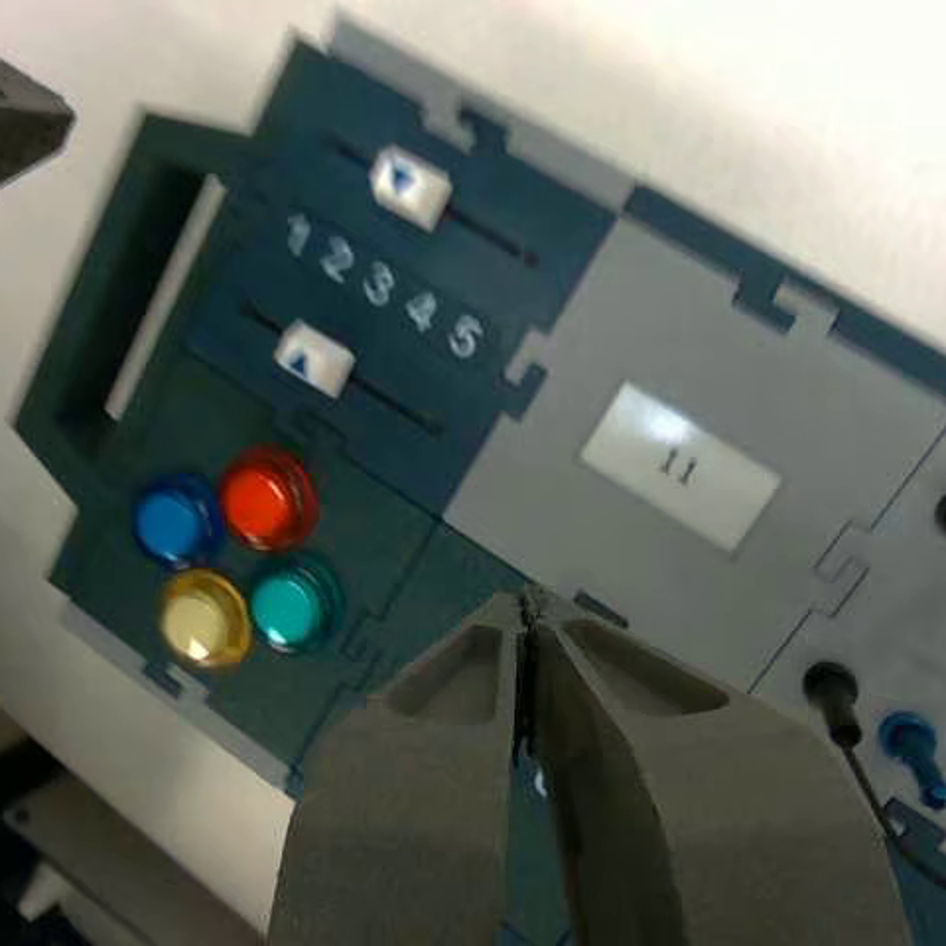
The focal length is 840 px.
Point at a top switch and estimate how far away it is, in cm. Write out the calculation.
Pixel: (410, 186)
Edges: (373, 168), (444, 206)
Apparent span = √((444 - 373)² + (206 - 168)²) = 81 px
True span ≈ 2.2 cm
Distance = focal length × true span / apparent span = 840 × 2.2 / 81 = 22.8 cm
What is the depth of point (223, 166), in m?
0.254
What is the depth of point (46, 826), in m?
0.533
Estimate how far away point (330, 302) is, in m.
0.251
